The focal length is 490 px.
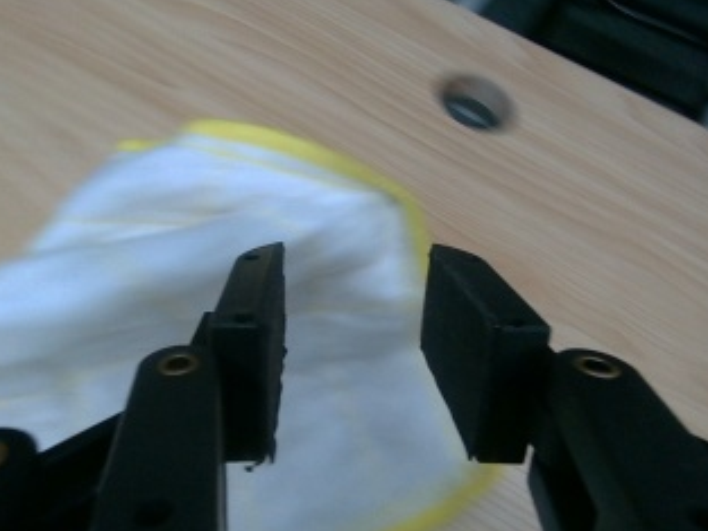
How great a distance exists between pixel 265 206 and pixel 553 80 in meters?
0.220

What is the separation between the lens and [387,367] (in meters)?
0.202

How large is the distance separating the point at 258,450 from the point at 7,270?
0.164 meters

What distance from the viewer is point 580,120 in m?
0.315

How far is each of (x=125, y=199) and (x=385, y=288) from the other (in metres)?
0.122

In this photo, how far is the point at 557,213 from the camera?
0.887ft

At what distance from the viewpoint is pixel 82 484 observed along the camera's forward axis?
0.194 feet

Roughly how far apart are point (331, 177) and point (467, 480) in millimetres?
145

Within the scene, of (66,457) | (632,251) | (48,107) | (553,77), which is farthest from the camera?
(553,77)

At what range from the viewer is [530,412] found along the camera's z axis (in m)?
0.077

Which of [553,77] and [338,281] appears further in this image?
[553,77]

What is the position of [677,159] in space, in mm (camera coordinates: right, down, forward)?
(196, -65, 318)

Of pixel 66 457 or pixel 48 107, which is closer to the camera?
pixel 66 457

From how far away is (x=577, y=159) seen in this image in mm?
297

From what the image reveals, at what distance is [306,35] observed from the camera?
0.296 meters

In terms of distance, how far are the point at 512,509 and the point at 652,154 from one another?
0.236m

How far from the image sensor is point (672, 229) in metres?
0.285

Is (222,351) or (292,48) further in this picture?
(292,48)

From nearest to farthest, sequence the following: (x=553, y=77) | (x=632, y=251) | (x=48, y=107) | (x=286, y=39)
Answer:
(x=48, y=107) → (x=632, y=251) → (x=286, y=39) → (x=553, y=77)

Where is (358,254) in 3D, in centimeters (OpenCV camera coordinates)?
(0.1, -0.5, 22.6)

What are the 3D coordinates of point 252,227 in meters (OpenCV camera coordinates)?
(-0.046, -0.017, 0.218)

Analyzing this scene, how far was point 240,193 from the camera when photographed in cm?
22.6

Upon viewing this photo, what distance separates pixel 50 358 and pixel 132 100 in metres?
0.137
